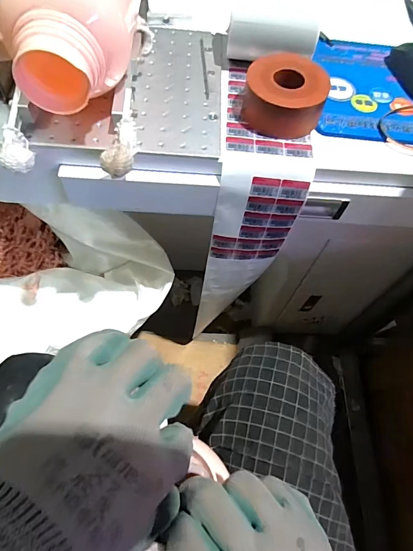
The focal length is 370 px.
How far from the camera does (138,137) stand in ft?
1.393

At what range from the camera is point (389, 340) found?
2.625 ft

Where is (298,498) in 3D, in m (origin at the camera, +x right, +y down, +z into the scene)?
(0.059, 0.144, 0.239)

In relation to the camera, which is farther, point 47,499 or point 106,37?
point 106,37

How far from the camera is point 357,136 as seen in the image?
0.463m

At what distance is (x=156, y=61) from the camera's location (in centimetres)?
49.3

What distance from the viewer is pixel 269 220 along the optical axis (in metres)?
0.491

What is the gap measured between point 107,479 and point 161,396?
0.050m

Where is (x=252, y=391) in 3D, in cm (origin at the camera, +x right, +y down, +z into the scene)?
(4.8, 12.1, 38.7)

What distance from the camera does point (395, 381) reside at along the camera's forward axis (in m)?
0.781

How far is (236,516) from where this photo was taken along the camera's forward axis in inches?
8.39

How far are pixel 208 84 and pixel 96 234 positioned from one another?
1.219ft

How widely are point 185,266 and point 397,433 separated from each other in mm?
627

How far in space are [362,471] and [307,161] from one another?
0.710m

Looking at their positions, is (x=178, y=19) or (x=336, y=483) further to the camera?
(x=178, y=19)

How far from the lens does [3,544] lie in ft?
0.488

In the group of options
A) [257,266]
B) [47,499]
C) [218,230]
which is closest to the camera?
[47,499]

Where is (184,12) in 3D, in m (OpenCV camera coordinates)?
(-0.033, -0.392, 0.553)

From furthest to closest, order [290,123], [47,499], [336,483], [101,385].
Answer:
[290,123]
[336,483]
[101,385]
[47,499]

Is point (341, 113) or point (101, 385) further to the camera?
point (341, 113)

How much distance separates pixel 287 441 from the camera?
36.4cm

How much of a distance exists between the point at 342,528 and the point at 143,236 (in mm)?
542

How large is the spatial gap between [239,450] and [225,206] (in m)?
0.283
